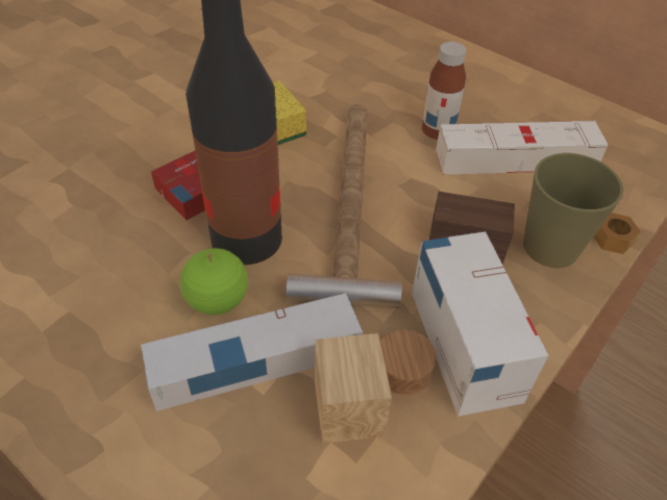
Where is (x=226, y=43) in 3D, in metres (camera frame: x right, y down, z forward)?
(-0.083, -0.161, 0.501)

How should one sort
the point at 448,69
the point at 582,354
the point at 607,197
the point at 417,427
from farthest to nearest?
the point at 582,354, the point at 448,69, the point at 607,197, the point at 417,427

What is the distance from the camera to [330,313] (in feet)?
1.90

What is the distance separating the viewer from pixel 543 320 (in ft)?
2.06

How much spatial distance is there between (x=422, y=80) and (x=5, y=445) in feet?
2.19

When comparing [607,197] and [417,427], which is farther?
[607,197]

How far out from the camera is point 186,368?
21.18 inches

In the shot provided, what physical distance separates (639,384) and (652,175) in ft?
2.86

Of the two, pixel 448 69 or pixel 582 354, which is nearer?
pixel 448 69

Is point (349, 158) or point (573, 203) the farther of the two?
point (349, 158)

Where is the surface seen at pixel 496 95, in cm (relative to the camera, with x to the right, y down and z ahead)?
(22.2, -21.1, 87.8)

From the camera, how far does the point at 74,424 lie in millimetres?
544

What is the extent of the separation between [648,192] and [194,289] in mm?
535

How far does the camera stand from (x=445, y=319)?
1.813ft

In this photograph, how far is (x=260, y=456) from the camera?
52.9 cm

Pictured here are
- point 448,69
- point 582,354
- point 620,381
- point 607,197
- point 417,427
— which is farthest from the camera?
point 620,381

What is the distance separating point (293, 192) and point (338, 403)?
314mm

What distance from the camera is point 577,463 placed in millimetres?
1353

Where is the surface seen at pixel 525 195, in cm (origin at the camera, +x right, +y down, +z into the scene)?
(22.3, -6.3, 74.7)

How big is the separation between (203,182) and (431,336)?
10.09 inches

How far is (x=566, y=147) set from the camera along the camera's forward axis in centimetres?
74.7

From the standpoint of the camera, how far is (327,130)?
816 mm

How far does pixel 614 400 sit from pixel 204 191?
3.935ft
